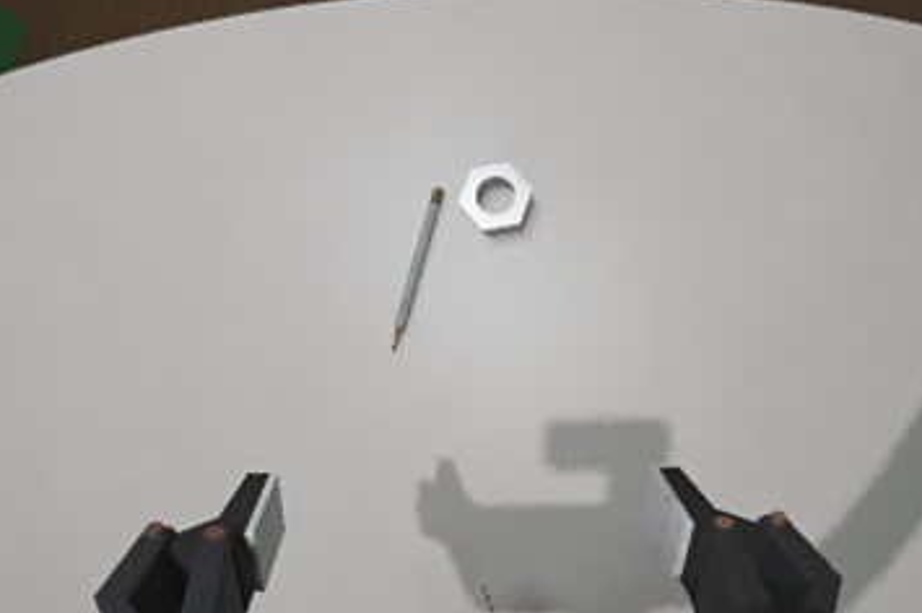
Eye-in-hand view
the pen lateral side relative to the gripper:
left
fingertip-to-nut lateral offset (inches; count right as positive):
+1.0
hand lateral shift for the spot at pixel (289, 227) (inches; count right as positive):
-4.1
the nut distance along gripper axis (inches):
9.8
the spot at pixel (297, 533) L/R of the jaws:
left
